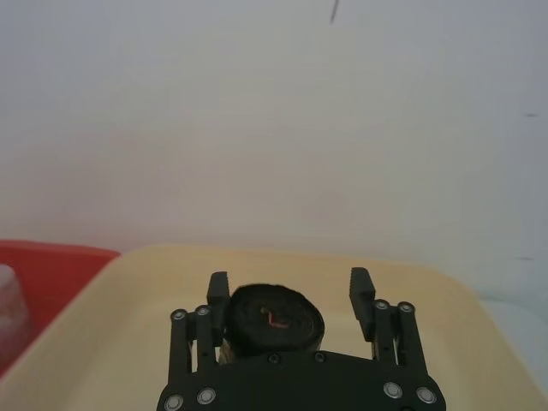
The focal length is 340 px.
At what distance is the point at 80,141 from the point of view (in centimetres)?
39.9

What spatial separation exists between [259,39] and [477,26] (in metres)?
0.21

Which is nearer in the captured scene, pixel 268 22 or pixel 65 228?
pixel 268 22

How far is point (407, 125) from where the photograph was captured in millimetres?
362

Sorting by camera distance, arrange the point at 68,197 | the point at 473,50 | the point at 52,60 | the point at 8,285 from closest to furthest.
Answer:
the point at 8,285
the point at 473,50
the point at 52,60
the point at 68,197

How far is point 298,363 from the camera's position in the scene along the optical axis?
109 millimetres

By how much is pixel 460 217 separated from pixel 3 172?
568 mm

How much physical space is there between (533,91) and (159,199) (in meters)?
0.43

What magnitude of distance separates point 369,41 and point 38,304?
453 millimetres

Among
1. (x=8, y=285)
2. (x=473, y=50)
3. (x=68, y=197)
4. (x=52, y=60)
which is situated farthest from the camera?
(x=68, y=197)

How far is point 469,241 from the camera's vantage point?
0.41 meters

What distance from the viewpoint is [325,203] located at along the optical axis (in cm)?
40.7

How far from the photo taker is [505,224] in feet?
1.31

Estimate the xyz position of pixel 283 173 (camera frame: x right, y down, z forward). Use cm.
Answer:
(1.1, -3.7, 39.5)

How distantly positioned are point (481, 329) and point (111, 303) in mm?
353

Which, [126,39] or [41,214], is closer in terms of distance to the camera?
[126,39]

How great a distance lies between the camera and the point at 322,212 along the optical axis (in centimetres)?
41.2

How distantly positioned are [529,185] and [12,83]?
59.4cm

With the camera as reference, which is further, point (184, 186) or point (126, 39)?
point (184, 186)

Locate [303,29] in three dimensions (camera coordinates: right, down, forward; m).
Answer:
(0.029, -0.173, 0.332)

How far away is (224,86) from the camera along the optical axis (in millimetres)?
360

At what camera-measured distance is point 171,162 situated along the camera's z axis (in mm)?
400

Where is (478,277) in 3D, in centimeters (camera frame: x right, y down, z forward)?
(26.4, 9.5, 43.4)
